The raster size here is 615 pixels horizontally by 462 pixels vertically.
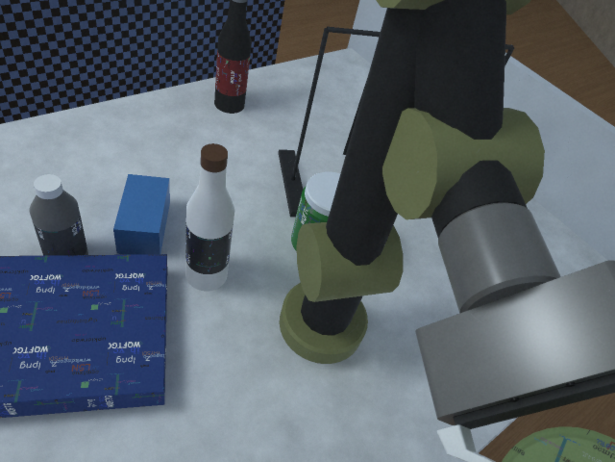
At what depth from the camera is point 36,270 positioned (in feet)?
2.12

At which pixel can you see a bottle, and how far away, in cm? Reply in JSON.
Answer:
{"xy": [209, 222], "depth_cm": 61.5}

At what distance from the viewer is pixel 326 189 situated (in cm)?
72.7

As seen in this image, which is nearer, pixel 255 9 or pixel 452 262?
pixel 452 262

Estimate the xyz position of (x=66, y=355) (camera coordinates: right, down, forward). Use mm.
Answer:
(-276, 143, 582)

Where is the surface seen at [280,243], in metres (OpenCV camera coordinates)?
(-0.043, 0.019, 0.803)

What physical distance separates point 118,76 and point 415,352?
3.355 ft

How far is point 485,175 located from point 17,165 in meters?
0.74

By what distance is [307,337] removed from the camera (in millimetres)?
661

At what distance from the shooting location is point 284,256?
2.583 feet

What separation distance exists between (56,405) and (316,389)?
304 millimetres

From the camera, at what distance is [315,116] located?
3.419 feet

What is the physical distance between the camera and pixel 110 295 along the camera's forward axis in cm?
64.2

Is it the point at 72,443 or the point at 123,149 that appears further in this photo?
the point at 123,149

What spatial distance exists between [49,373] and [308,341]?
0.998 ft

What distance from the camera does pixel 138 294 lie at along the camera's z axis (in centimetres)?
65.2

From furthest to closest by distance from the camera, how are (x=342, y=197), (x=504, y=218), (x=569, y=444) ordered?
(x=342, y=197)
(x=504, y=218)
(x=569, y=444)

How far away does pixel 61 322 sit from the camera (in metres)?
0.61
